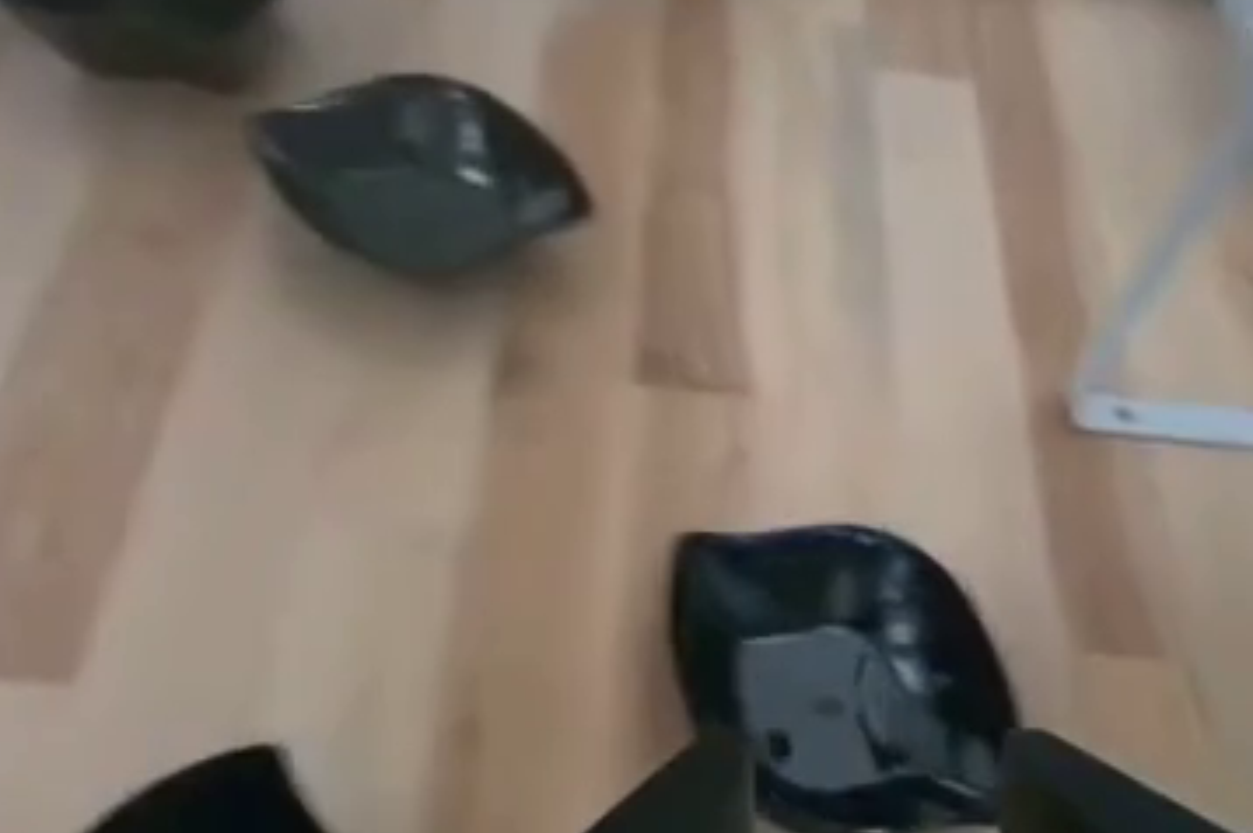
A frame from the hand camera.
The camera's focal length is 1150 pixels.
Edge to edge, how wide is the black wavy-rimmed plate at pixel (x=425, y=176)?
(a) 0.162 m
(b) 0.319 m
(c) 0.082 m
c
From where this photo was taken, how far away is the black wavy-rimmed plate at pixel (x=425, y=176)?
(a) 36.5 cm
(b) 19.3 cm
a
